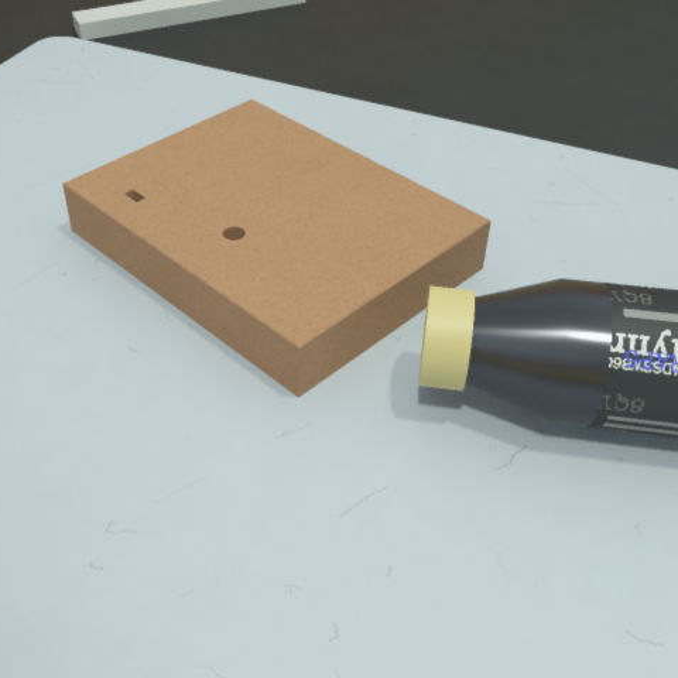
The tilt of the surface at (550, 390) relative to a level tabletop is 83 degrees.
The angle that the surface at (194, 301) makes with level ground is 90 degrees.
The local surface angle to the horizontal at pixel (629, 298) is 4 degrees.
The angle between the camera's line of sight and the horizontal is 42 degrees.
